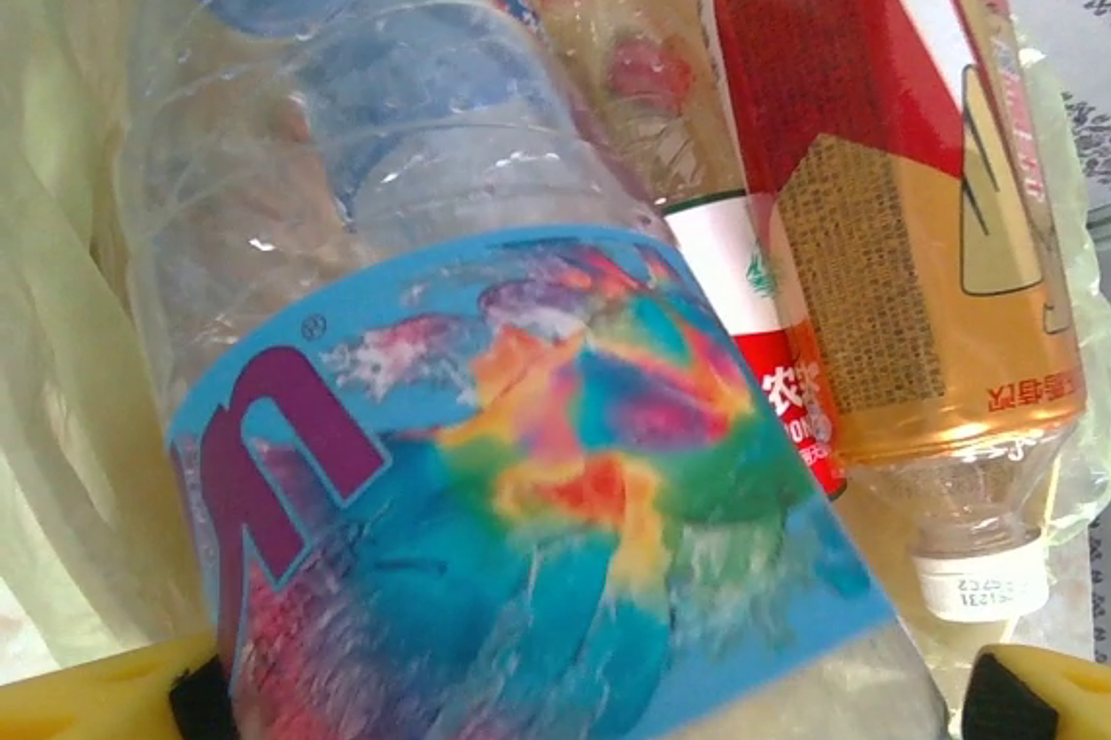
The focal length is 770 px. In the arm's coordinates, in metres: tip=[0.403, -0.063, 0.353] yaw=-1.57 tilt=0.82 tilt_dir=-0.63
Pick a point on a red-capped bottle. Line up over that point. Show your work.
Red-capped bottle: pixel (641, 100)
Spot straight below the gripper: (615, 675)
Error right in the image ~ 0.061 m
Error up in the image ~ 0.140 m
Image right, in the arm's axes = (cos(yaw), sin(yaw)) = (cos(-1.57), sin(-1.57)) = (0.001, -1.000)
Image up, in the arm's axes = (-sin(yaw), cos(yaw)) = (1.000, 0.001)
Move = error right * image right + error up * image up = 0.061 * (0.001, -1.000) + 0.140 * (1.000, 0.001) = (0.140, -0.061) m
Goal = tip + move = (0.403, -0.063) + (0.140, -0.061) = (0.543, -0.124) m
Distance to move = sqrt(0.140**2 + (-0.061)**2) = 0.153 m
Lined up already (within 0.02 m)? 0.153 >= 0.02, so no
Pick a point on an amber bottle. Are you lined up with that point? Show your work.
Amber bottle: pixel (913, 216)
Spot straight below the gripper: (615, 675)
Error right in the image ~ 0.089 m
Error up in the image ~ 0.087 m
Image right, in the arm's axes = (cos(yaw), sin(yaw)) = (cos(-1.57), sin(-1.57)) = (0.001, -1.000)
Image up, in the arm's axes = (-sin(yaw), cos(yaw)) = (1.000, 0.001)
Move = error right * image right + error up * image up = 0.089 * (0.001, -1.000) + 0.087 * (1.000, 0.001) = (0.087, -0.089) m
Goal = tip + move = (0.403, -0.063) + (0.087, -0.089) = (0.490, -0.152) m
Distance to move = sqrt(0.087**2 + (-0.089)**2) = 0.124 m
Lined up (within 0.02 m)? 0.124 >= 0.02, so no
